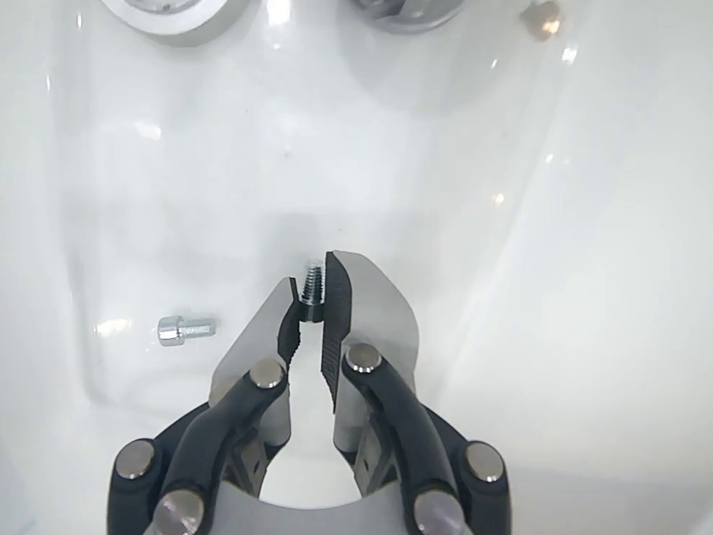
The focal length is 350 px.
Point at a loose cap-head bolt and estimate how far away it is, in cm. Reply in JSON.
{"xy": [184, 329], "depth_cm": 15.1}
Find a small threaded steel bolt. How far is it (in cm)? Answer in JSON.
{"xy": [309, 287], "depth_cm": 11.8}
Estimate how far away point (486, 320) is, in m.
0.140
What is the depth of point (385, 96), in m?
0.119
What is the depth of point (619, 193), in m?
0.120
